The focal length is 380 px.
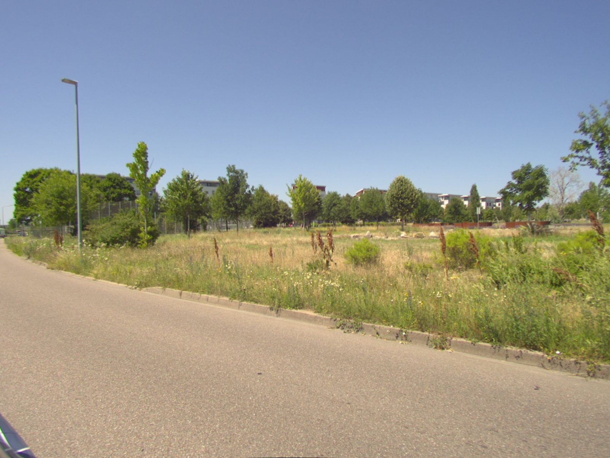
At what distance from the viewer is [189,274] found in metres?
9.37

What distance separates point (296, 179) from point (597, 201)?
4303 cm

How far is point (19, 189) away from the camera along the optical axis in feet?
241

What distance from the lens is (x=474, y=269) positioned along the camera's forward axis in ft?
29.9

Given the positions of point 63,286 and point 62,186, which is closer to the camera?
point 63,286

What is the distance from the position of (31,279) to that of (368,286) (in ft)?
39.4

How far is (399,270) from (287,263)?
11.4ft

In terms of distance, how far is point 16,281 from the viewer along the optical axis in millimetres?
12078

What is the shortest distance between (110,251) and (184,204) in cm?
843

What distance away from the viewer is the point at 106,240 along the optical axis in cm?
1978

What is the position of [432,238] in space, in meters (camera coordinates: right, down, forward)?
(9.98, 0.75, 30.14)

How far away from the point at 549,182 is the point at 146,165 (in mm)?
27750

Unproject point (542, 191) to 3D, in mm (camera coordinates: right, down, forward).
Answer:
(17660, -2692, 28869)

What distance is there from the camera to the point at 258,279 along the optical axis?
29.3 feet

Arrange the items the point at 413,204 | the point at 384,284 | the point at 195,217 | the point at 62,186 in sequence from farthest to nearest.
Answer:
the point at 195,217
the point at 413,204
the point at 62,186
the point at 384,284

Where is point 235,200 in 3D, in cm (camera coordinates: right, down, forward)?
(-946, -374, 5171)

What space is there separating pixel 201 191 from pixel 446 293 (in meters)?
23.2

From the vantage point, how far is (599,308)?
15.4ft

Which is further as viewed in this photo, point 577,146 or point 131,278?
point 577,146

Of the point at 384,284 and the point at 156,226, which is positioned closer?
the point at 384,284

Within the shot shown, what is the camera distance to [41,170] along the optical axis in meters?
77.8

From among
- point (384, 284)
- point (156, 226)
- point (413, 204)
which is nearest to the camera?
point (384, 284)

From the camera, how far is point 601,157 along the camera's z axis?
1532 cm
